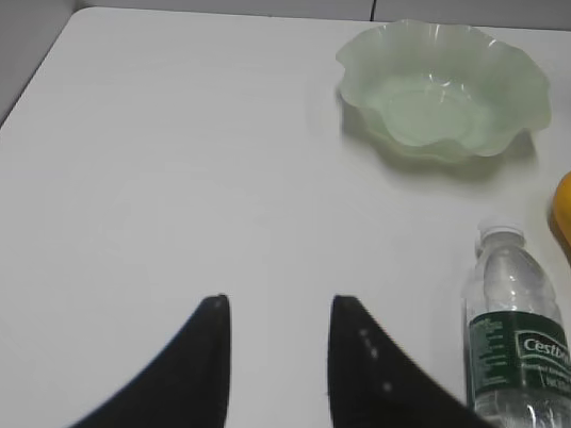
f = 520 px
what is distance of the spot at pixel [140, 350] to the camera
373 millimetres.

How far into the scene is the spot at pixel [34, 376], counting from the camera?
357 millimetres.

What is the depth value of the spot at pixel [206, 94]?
569 millimetres.

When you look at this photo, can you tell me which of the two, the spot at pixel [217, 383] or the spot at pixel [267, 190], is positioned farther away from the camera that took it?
The spot at pixel [267, 190].

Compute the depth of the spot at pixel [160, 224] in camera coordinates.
448 millimetres.

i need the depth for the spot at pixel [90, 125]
527 millimetres.

